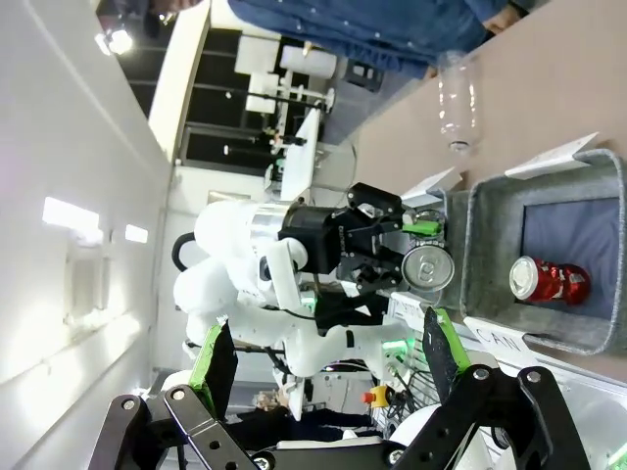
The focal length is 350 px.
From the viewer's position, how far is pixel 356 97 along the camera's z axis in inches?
162.68

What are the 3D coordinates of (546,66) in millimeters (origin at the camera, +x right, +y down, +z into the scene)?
(396, -299, 464)

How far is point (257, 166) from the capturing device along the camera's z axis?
18.694ft

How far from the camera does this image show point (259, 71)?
4.594 metres

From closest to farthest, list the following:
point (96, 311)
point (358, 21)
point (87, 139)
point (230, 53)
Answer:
point (358, 21), point (87, 139), point (96, 311), point (230, 53)

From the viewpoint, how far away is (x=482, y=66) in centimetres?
63.7

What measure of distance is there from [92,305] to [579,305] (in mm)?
3420

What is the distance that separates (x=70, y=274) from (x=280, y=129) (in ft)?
11.470

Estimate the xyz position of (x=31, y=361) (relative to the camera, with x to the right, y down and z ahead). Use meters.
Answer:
(-1.796, 0.767, 1.676)

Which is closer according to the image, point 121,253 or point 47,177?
point 47,177

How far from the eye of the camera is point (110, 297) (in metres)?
3.277

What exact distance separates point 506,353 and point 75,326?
3.027 m

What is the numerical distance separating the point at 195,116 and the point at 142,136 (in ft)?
5.199

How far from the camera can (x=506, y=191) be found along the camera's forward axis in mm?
522

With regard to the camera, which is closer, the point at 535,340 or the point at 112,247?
the point at 535,340

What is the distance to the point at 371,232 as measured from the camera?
407 millimetres

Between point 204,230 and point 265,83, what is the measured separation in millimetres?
4574

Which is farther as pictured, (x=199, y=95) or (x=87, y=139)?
(x=199, y=95)

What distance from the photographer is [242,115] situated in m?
5.417

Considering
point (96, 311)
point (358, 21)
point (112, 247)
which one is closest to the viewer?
point (358, 21)

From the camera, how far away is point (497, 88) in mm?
598

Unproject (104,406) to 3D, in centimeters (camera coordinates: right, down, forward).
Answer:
(-213.1, 168.6, 293.4)

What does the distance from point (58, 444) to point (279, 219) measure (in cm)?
276.3
